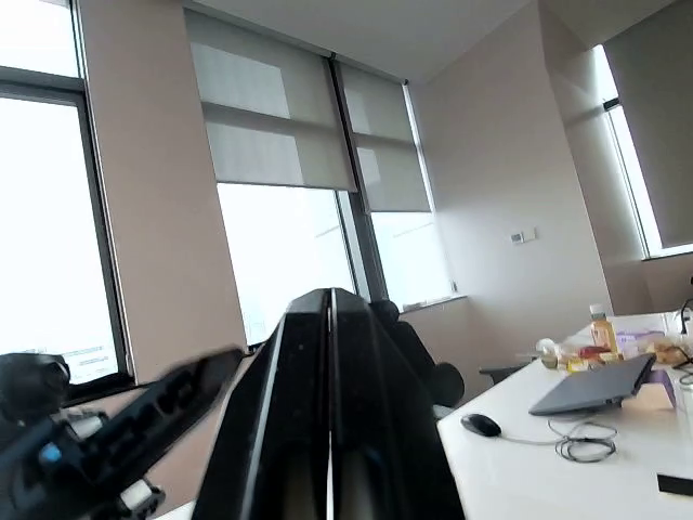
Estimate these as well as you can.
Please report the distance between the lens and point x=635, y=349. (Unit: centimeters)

102.4 cm

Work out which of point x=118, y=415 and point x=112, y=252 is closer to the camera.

Point x=118, y=415

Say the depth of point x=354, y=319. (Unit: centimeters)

7.4 cm

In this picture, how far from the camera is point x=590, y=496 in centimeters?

52.8 cm

